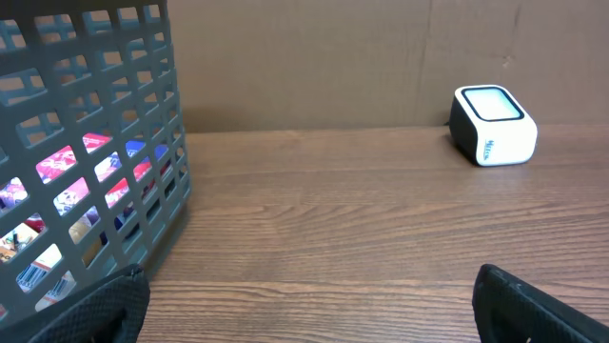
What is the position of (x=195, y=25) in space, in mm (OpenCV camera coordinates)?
(-198, -263, 549)

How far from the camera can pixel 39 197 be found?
0.546 ft

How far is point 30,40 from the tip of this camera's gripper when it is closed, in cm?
18.3

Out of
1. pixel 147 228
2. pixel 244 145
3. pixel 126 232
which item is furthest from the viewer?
pixel 244 145

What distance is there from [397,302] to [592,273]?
0.627 feet

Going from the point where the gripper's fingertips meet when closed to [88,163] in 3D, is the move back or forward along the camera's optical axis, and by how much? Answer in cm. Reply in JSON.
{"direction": "forward", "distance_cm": 10.7}

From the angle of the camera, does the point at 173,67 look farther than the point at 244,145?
No

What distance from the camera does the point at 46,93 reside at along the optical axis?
167 millimetres

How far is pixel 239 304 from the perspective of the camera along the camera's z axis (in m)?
0.283

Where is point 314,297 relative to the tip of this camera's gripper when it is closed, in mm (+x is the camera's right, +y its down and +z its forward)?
(9, 82, 191)

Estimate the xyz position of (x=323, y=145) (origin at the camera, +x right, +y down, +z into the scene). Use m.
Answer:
(0.031, -0.049, 0.558)

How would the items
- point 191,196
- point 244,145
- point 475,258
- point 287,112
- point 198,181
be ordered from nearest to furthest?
1. point 475,258
2. point 191,196
3. point 198,181
4. point 244,145
5. point 287,112

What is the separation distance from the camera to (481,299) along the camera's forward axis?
0.272ft

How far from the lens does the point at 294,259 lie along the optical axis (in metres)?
0.328

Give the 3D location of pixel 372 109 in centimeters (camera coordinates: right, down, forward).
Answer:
(13.0, -12.4, 60.6)

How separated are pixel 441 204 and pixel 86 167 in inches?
14.64

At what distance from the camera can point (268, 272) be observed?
31.3 centimetres

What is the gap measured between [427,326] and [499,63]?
499 millimetres

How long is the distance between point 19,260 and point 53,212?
2.9 cm

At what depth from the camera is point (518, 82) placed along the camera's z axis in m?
0.562

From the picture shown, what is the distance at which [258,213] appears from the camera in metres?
0.398

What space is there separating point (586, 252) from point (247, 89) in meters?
0.551

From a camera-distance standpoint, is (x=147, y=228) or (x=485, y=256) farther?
(x=485, y=256)

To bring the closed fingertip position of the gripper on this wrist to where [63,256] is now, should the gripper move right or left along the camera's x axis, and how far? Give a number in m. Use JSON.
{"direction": "left", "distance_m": 0.146}

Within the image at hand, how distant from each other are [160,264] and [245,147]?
282 mm

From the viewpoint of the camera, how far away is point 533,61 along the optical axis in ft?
1.779

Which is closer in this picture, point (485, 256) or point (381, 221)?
point (485, 256)
